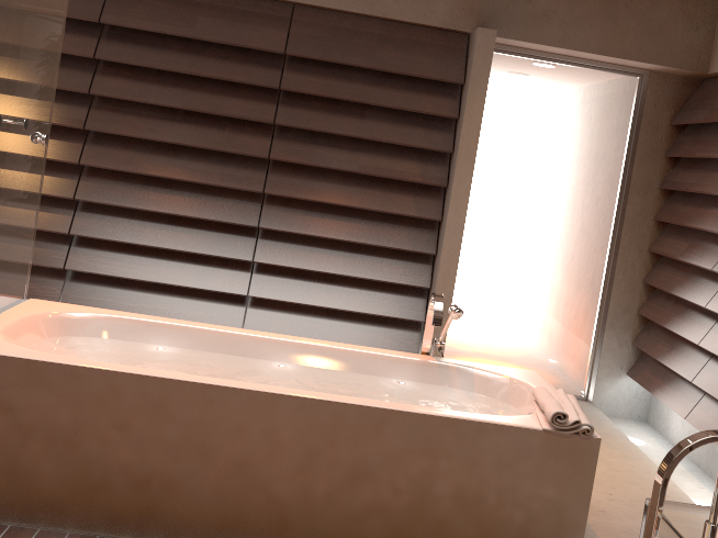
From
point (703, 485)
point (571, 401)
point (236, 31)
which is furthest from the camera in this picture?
point (236, 31)

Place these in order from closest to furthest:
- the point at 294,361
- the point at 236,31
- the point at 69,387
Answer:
1. the point at 69,387
2. the point at 294,361
3. the point at 236,31

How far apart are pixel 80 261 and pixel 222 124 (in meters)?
1.06

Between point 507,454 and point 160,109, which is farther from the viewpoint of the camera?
point 160,109

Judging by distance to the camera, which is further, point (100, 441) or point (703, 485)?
point (703, 485)

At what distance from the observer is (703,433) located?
1261 mm

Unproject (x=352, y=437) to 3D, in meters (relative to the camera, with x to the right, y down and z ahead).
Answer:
(-0.02, 0.51, 2.98)

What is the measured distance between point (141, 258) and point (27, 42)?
2182 mm

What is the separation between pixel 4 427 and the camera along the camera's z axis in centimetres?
295

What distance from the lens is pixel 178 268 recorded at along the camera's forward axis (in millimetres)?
5360

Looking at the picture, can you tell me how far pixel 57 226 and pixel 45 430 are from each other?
253 cm

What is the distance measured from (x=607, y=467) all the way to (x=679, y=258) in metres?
1.32

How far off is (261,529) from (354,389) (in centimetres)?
67

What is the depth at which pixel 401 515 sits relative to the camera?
9.88 ft

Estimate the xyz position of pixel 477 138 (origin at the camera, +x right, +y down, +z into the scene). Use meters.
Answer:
(0.62, -0.69, 5.10)

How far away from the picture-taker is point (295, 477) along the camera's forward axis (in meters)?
2.99

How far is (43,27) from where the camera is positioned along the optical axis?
11.2 ft

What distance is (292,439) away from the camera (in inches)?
117

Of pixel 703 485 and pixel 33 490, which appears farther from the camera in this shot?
pixel 703 485

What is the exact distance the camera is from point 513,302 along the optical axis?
5.75m

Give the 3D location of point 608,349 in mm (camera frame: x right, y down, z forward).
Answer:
(1492, 482, 5775)

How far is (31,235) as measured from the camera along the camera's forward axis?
12.2 feet

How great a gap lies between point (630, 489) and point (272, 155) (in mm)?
2495
